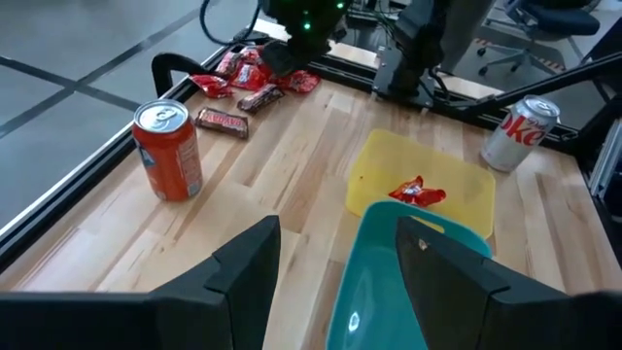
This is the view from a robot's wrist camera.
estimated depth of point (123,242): 368 millimetres.
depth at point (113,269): 345 millimetres.
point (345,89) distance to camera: 657 millimetres.
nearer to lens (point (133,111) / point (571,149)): Point (571,149).
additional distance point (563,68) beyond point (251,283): 2800 millimetres.
